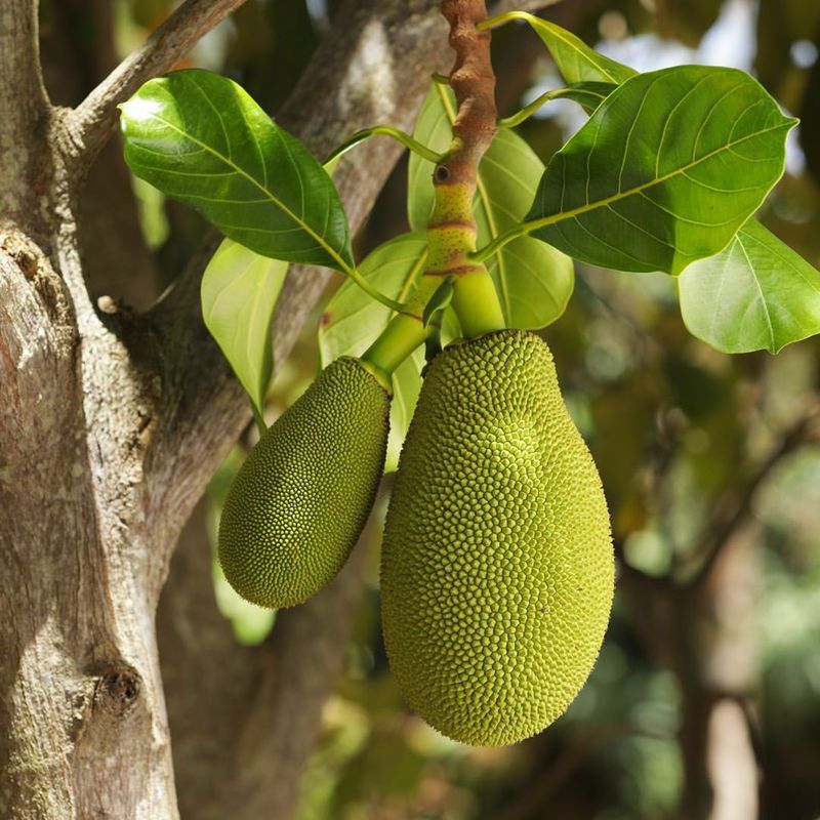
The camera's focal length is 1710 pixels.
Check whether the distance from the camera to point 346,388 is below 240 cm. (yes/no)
yes
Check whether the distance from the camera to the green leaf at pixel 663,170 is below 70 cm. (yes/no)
no
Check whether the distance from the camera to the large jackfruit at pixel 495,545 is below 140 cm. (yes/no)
yes
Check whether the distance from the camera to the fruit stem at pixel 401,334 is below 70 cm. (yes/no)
no
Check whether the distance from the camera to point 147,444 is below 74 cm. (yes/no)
no
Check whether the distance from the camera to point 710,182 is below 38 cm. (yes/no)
no
